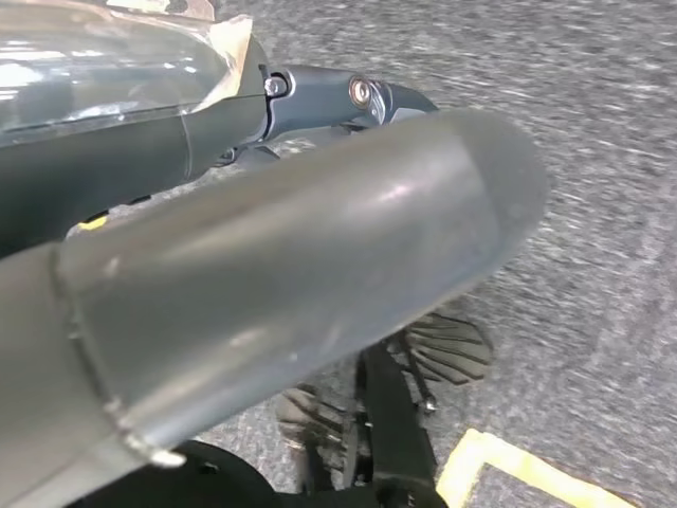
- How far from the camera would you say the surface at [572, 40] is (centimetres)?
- The surface at [572, 40] sits about 18.4 centimetres away.
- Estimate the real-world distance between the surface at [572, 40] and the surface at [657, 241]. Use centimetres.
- Approximately 9.3 centimetres.
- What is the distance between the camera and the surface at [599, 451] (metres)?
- It's 0.242 metres away.
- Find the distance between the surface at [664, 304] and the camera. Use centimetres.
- That's 20.6 centimetres.
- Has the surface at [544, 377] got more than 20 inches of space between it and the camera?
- No
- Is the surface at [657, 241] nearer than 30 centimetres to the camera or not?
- Yes
